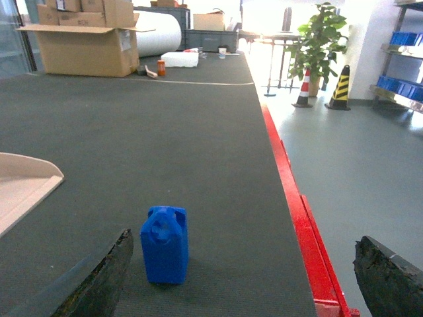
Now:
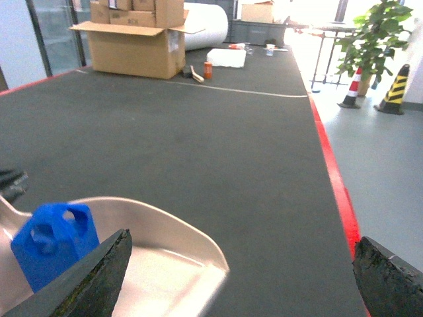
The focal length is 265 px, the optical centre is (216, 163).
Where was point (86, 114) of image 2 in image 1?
[38, 104]
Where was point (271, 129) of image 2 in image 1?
[219, 107]
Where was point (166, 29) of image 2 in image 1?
[117, 28]
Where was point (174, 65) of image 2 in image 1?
[127, 64]
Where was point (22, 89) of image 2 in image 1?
out of view
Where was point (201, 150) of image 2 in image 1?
[153, 124]
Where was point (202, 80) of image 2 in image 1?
[156, 76]
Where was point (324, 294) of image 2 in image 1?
[256, 204]
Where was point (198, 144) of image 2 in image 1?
[150, 120]
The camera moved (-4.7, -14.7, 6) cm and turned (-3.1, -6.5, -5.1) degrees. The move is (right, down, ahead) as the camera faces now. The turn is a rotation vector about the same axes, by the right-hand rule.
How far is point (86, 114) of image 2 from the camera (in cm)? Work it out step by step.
In image 1: (38, 104)
Lens distortion: small
With the camera's turn undone = (38, 104) rotated by (3.1, 6.5, 5.1) degrees = (83, 79)
Disparity in y = 79 − 114 = -35 px
Pixels from centre = 79 − 163 = -84 px
Depth = (focal length × move down − pixels from centre × move ahead) / disparity = (265 × (-14.7) − (-84) × 6) / (-35) = (-3895.5 − (-504)) / (-35) = -3391.5 / (-35) = 96.9 cm
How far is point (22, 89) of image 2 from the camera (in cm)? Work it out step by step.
In image 1: out of view, so can't triangulate
Depth by eye ≈ 111.6 cm
